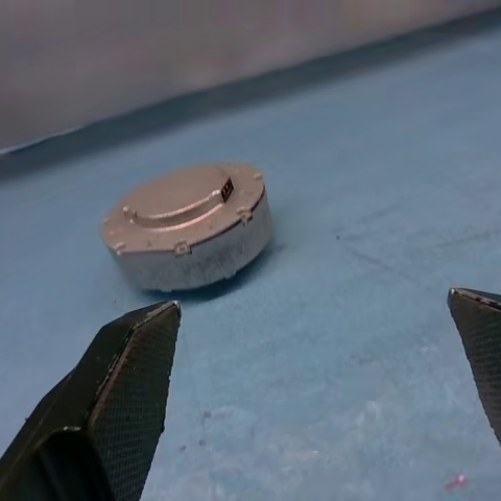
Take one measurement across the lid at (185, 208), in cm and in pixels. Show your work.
Actual size ≈ 9.7 cm
Endpoints: (107, 245), (260, 174)
Size in pixels = √((260 - 107)² + (245 - 174)²) = 169 px
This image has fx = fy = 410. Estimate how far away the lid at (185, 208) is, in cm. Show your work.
Distance = focal length · actual size / size in pixels = 410 · 9.7 / 169 = 23.5 cm
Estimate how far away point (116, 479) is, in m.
0.070
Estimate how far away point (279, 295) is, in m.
0.223
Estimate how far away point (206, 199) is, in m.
0.224
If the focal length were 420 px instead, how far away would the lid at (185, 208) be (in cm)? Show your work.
Distance = focal length · actual size / size in pixels = 420 · 9.7 / 169 = 24.1 cm
